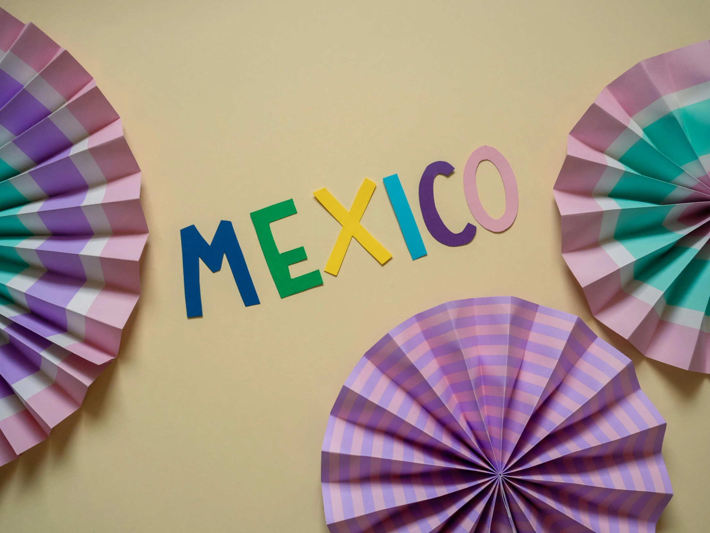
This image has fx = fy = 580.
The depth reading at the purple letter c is eighteen inches.
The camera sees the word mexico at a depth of eighteen inches.
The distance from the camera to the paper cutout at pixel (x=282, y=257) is eighteen inches.
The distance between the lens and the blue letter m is eighteen inches.
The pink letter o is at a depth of eighteen inches.
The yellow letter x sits eighteen inches from the camera.
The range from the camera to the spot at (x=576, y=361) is seventeen inches.
